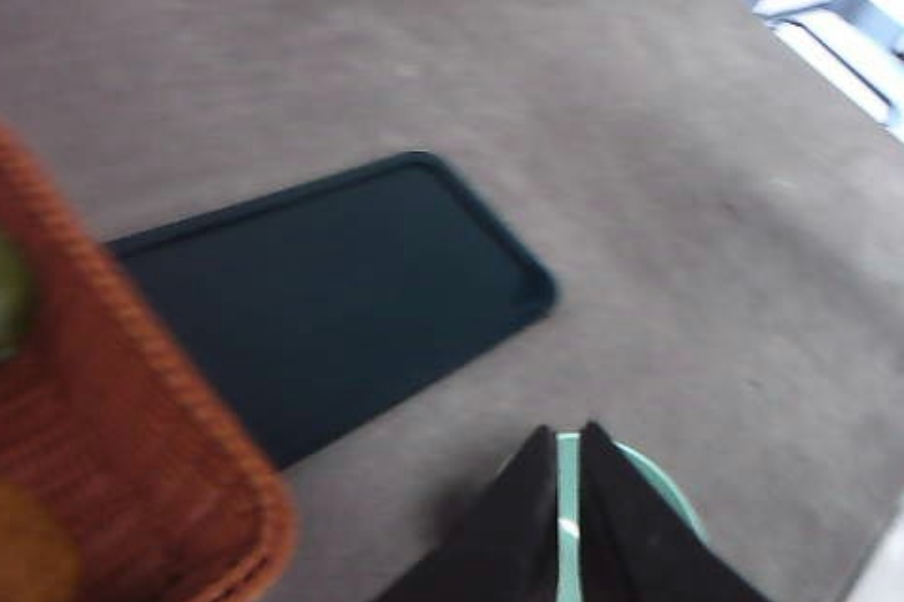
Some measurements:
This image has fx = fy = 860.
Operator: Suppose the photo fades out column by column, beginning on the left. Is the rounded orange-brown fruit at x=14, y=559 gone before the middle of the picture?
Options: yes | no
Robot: yes
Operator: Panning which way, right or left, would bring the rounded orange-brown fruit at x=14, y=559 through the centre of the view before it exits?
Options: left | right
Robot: left
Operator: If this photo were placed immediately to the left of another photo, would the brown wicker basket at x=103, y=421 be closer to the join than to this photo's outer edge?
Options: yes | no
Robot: no
